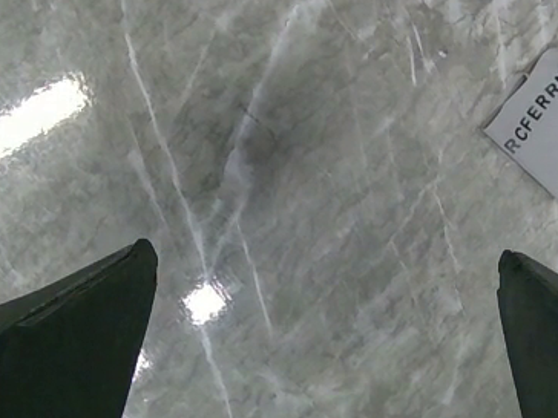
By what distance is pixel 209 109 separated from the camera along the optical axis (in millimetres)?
275

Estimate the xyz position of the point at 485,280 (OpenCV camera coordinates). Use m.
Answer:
(0.113, 0.040, 0.321)

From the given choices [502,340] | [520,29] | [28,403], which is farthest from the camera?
[502,340]

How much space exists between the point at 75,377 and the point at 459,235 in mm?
240

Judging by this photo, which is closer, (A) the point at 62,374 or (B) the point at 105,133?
(A) the point at 62,374

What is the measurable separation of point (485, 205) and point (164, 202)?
0.547ft

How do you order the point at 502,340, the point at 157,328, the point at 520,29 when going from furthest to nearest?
the point at 502,340, the point at 520,29, the point at 157,328

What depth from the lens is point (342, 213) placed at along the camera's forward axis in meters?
0.30

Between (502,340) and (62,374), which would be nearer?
(62,374)

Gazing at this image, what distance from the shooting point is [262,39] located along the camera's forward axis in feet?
0.91

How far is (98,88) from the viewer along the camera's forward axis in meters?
0.26

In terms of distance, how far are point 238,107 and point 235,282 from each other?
3.21 inches

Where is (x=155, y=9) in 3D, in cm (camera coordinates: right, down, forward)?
(-5.3, -8.6, 26.4)

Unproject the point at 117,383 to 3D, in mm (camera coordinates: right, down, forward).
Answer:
(-34, 37, 132)

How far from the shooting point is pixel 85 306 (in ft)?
0.38

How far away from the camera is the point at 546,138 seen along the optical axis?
1.050 feet

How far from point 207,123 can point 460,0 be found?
0.474 feet

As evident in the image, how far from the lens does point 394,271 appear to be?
30.7 centimetres

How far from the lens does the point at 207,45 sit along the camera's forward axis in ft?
0.89

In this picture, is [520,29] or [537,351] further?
[520,29]

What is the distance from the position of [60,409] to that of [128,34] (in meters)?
0.19

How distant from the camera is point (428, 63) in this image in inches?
11.72

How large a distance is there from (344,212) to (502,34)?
0.421 feet
